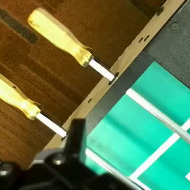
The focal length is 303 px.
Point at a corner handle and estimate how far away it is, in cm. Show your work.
Location: (57, 36)
Endpoints: (31, 12), (90, 62)
Size in the image = sqrt((90 - 31)**2 + (62 - 12)**2) = 77 px
True size ~ 12.3 cm
Depth = focal length * true size / size in the image = 303 * 12.3 / 77 = 48.4 cm
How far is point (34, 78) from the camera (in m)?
1.422
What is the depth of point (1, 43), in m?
1.374
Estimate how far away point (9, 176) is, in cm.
10.4
